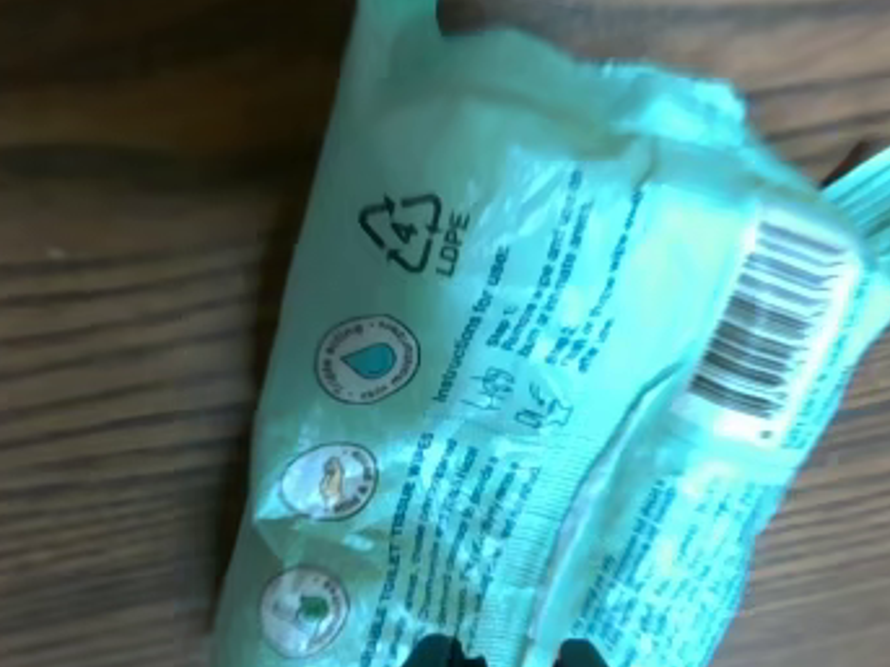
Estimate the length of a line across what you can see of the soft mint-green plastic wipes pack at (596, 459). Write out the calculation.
Physical size ≈ 7.2 cm
Endpoints: (269, 377), (777, 505)
Size in the image = √((777 - 269)² + (505 - 377)²) = 524 px
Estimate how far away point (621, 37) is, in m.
0.108
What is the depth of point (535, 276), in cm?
9.8
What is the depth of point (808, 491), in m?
0.150
